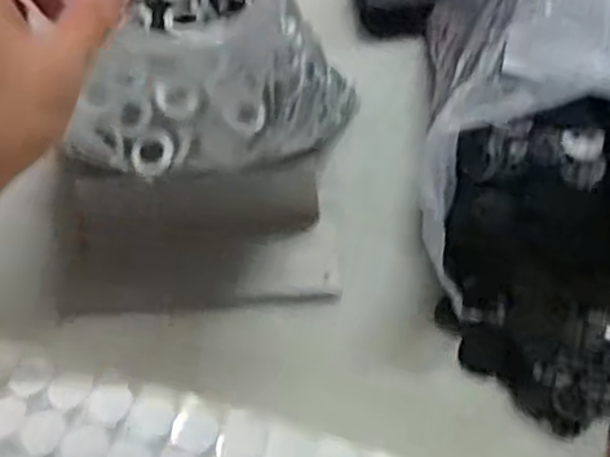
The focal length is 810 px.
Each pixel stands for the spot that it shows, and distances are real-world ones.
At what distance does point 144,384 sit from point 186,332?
47 millimetres

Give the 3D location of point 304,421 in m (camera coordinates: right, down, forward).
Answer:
(0.000, 0.112, 0.498)

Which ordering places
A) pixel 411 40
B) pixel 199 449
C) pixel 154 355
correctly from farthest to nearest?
1. pixel 411 40
2. pixel 154 355
3. pixel 199 449

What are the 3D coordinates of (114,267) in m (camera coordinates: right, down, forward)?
(-0.135, 0.026, 0.581)

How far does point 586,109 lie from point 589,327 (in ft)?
0.466

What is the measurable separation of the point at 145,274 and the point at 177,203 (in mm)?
54

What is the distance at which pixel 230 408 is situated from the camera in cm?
49.8

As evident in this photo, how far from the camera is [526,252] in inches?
21.07

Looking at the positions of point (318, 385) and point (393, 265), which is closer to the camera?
point (318, 385)

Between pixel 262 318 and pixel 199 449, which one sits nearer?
pixel 199 449

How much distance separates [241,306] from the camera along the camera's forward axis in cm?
56.5

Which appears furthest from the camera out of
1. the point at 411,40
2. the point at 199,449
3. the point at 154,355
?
the point at 411,40

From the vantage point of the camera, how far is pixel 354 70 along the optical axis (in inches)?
28.55

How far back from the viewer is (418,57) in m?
0.738

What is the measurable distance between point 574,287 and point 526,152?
92 millimetres

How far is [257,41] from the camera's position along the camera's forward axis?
465 mm

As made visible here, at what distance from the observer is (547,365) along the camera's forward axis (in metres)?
0.514

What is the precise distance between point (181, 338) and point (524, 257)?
0.755 feet

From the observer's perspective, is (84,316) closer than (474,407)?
No

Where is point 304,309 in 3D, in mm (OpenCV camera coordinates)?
(0, 53, 560)

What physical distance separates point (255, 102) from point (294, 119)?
6.9 centimetres

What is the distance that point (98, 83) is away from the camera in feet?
1.673

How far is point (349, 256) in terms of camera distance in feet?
1.909
